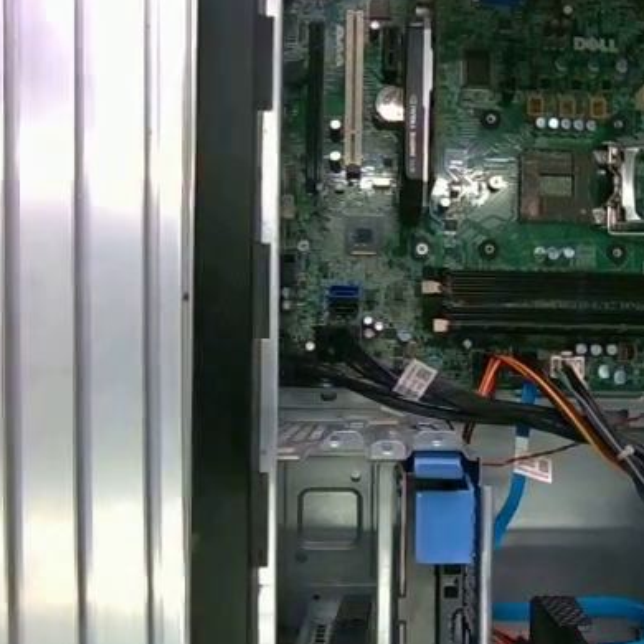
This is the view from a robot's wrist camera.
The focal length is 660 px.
Input: How long is the separate blue latch at (443, 496) in actual size? Round it.
Output: 4 cm or so.
Input: camera to the motherboard at (458, 99) distance pls
Round it.
Output: 37 cm from the camera.
Input: For a two-finger grasp, how wide is the separate blue latch at (443, 496)? Round it.
Output: 2 cm or so.
Input: Work out how far the separate blue latch at (443, 496) is from the camera's viewpoint. Round it.
Output: Maybe 23 cm.
Input: Please compute the straight-line distance between the motherboard at (458, 99) and the separate blue latch at (443, 496). Round it.
Output: It comes to 25 cm.
